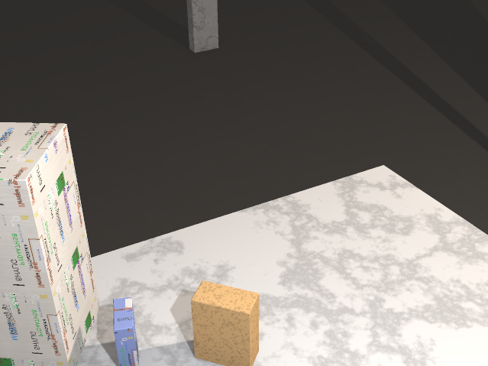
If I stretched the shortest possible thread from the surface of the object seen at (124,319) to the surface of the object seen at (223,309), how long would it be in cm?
About 5.6 cm
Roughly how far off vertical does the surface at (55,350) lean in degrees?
About 0 degrees
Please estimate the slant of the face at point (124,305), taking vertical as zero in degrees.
About 90 degrees
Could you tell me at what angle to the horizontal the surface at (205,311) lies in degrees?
About 90 degrees
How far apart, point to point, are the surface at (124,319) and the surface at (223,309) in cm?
About 9.6 cm
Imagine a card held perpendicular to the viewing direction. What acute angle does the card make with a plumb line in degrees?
About 32 degrees
